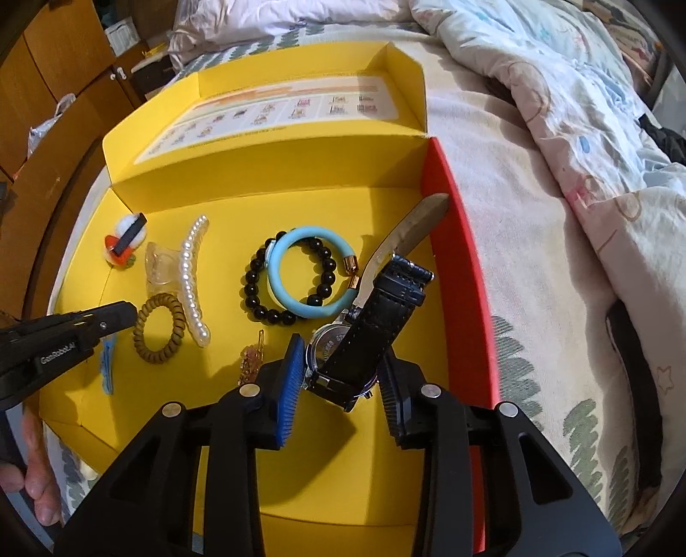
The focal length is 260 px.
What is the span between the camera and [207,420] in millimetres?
66

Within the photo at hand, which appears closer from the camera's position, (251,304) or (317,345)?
(317,345)

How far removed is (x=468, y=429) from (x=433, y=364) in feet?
0.27

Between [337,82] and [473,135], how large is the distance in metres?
0.18

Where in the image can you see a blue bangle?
(274, 274)

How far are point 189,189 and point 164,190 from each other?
31 mm

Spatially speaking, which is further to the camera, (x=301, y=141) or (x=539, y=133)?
(x=539, y=133)

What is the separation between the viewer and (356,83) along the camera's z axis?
26.0 cm

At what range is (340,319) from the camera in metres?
0.13

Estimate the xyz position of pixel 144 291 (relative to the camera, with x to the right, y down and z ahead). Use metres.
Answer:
(-0.172, 0.015, 0.190)

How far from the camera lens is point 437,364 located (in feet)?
0.47

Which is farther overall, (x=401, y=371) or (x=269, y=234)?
(x=269, y=234)

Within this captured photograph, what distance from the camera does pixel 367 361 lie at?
102 millimetres

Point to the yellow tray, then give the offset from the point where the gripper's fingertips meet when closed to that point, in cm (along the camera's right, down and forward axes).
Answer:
[343, 493], offset (0.2, 8.6, -1.7)

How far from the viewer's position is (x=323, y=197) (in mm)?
215

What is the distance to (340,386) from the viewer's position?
0.349 feet

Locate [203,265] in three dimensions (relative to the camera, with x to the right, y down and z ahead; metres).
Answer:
(-0.109, -0.008, 0.194)

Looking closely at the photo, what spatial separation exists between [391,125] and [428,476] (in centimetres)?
21.2

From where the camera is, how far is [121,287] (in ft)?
0.65

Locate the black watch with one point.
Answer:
(364, 342)
